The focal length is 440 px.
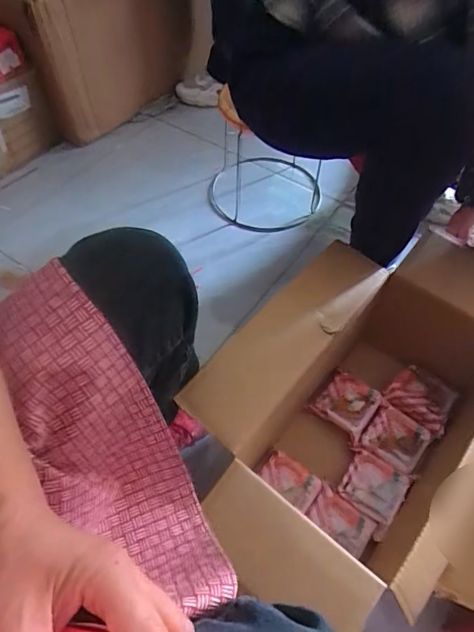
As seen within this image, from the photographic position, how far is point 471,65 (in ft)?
1.72

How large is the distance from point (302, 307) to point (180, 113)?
996 mm

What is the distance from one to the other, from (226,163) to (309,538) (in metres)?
0.98

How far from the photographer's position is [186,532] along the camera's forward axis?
0.44 m

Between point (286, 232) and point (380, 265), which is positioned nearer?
point (380, 265)

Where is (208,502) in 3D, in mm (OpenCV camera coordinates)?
(-32, 211, 493)

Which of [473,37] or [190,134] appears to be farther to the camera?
[190,134]

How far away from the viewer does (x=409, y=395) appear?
0.73 metres

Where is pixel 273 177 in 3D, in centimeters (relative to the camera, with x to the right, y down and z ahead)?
(9.8, -37.6, 118.6)

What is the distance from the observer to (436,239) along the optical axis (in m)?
0.73

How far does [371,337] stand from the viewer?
0.80m

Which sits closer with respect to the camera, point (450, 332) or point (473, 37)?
point (473, 37)

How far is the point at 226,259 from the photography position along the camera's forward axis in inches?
40.64

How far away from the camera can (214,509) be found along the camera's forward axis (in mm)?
487

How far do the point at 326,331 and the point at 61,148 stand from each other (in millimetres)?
1067

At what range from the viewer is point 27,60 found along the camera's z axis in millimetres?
1091

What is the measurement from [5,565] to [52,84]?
1.22 metres

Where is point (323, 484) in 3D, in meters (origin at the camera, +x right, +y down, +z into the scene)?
(0.131, 0.256, 0.663)

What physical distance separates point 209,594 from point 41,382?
0.695ft

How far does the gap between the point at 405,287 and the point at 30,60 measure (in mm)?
1049

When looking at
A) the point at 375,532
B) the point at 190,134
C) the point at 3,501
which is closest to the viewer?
the point at 3,501

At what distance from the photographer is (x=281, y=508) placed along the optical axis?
474 mm

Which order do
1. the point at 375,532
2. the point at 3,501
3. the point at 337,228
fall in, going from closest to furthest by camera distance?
the point at 3,501
the point at 375,532
the point at 337,228
